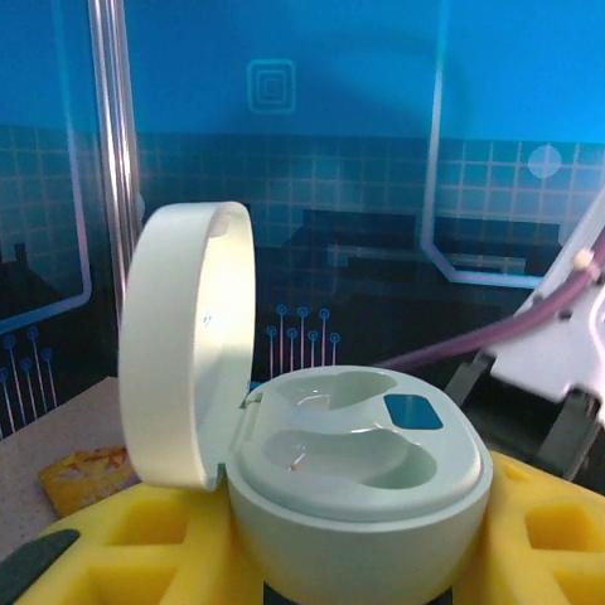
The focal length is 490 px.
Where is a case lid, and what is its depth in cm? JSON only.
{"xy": [190, 296], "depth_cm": 5.4}
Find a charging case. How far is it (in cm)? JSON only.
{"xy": [356, 469], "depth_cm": 7.0}
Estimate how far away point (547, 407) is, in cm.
19.2
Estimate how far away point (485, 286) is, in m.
0.729
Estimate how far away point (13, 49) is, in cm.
61.3
